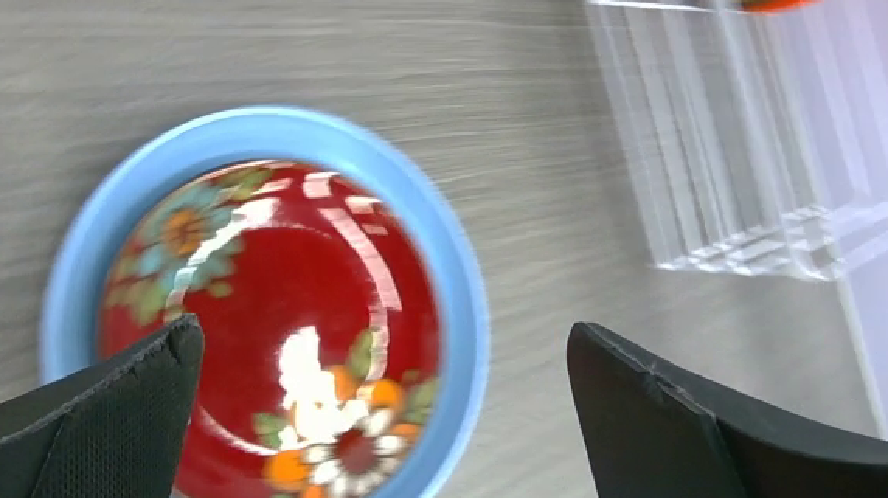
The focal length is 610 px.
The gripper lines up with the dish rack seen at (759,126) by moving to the right.
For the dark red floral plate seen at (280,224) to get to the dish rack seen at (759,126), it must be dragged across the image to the right.
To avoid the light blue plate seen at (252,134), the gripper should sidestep right.
